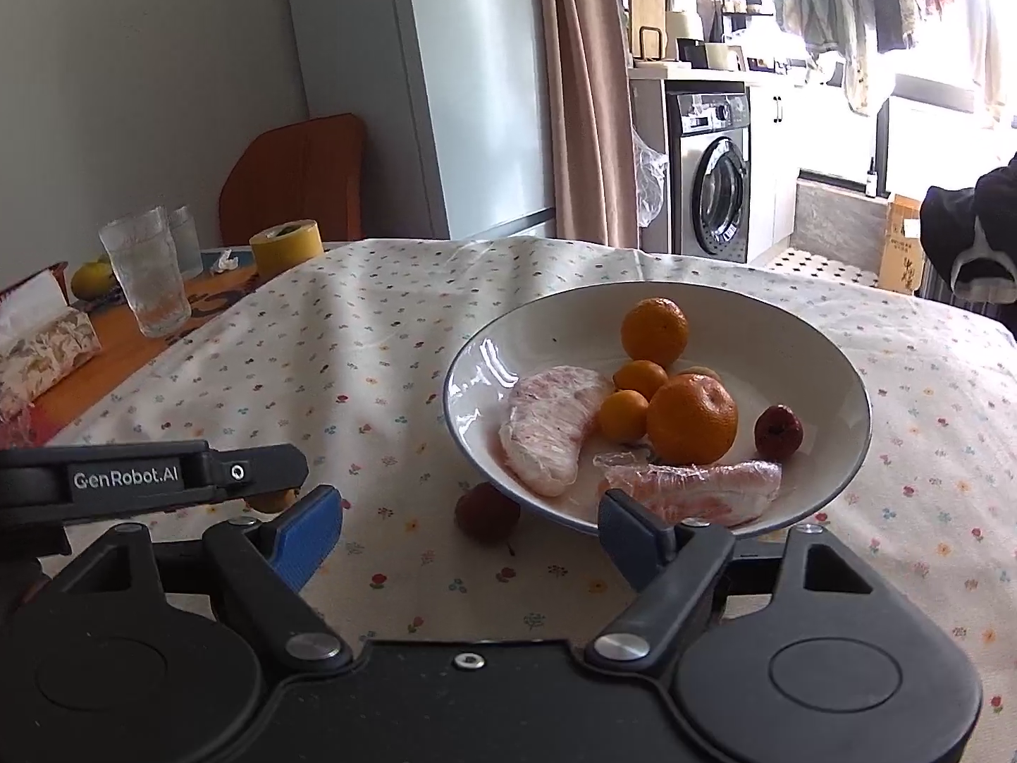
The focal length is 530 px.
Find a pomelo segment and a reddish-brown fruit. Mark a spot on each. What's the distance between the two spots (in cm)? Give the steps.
Pomelo segment: pixel (549, 429), depth ≈ 22.9 cm
Reddish-brown fruit: pixel (487, 514), depth ≈ 20.2 cm
Gap in the image plane ≈ 4.2 cm
Depth gap = 22.9 - 20.2 = 2.7 cm
Straight-line distance = √(gap in the image plane² + depth gap²) = √(4.2² + 2.7²) = 5.0 cm
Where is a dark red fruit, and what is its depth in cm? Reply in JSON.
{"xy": [779, 433], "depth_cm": 20.2}
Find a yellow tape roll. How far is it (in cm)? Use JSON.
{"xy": [286, 241], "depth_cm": 51.9}
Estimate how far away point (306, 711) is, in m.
0.04
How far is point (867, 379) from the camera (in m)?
0.25
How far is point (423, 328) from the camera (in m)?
0.38
